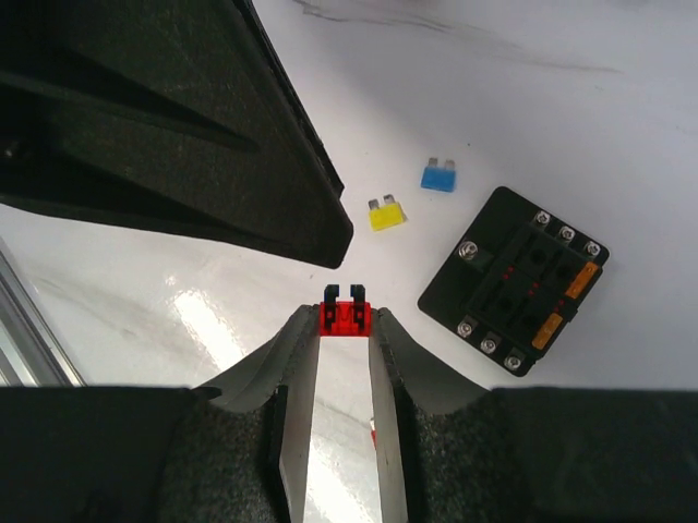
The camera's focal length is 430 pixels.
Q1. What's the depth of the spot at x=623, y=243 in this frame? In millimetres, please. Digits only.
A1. 231

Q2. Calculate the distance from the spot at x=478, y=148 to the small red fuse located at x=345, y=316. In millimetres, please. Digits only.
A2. 153

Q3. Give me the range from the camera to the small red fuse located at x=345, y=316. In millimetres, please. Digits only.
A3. 147

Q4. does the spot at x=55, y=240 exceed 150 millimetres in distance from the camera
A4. Yep.

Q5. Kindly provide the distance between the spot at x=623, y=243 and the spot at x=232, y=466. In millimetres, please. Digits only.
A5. 245

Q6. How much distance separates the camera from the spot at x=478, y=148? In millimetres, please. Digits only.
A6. 249

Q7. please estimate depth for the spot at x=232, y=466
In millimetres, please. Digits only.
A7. 50

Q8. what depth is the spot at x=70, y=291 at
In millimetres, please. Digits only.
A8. 291

